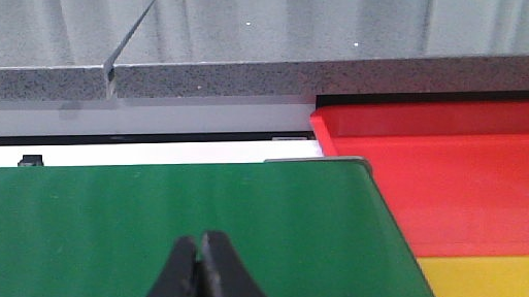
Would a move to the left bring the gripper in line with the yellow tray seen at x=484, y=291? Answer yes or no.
no

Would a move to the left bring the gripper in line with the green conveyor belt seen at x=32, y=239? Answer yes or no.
yes

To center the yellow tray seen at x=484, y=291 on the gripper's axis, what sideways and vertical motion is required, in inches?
To center the yellow tray seen at x=484, y=291 on the tool axis, the gripper moves 7.3 in right and 5.7 in down.

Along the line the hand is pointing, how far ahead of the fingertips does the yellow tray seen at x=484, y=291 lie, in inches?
Roughly 7.2 in ahead of the tips.

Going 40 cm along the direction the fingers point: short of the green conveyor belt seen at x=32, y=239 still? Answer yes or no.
no

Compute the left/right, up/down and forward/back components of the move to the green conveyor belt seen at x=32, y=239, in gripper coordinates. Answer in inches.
It's 4.1 in left, 3.9 in down and 6.8 in forward.

